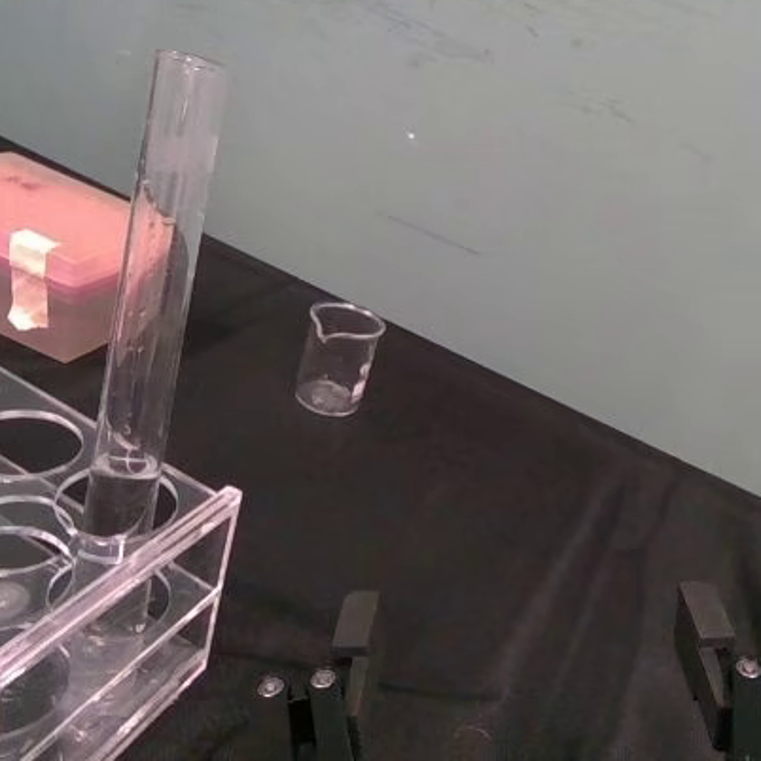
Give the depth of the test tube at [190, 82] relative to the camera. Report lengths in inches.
The depth is 7 inches.
